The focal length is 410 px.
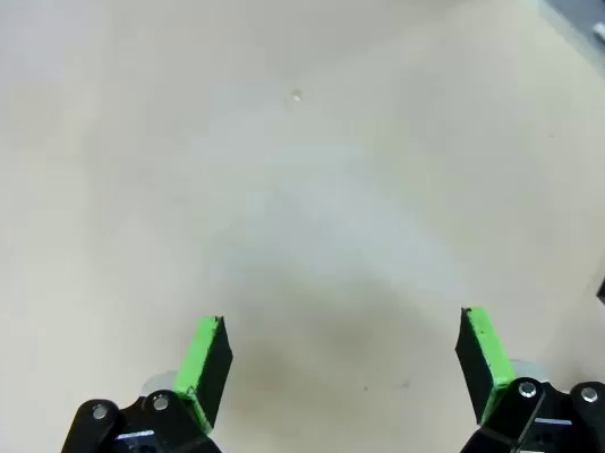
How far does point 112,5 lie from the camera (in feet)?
0.827

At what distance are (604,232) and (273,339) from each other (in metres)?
0.267

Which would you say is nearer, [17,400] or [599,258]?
[17,400]

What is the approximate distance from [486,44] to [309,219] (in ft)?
0.623

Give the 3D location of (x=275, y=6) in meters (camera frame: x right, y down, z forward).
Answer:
(-0.020, -0.153, 0.260)

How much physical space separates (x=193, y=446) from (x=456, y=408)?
0.736 feet

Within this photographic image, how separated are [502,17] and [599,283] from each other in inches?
8.99

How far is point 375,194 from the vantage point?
0.840 feet

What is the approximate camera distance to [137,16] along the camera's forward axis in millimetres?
253

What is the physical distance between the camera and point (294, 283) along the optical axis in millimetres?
249

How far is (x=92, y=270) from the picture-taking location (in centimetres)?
24.0

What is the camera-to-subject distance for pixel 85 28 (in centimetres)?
25.0

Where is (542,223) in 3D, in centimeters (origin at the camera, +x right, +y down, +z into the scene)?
(17.3, -0.1, 26.4)

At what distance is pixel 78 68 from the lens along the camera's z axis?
248mm

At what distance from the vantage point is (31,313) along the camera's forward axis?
0.235 meters

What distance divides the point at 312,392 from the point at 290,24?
9.57 inches

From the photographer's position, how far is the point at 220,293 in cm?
24.5

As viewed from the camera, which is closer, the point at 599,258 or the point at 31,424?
the point at 31,424

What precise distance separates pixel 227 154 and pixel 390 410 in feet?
0.638

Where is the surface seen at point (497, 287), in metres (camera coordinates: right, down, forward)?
(0.133, 0.042, 0.258)
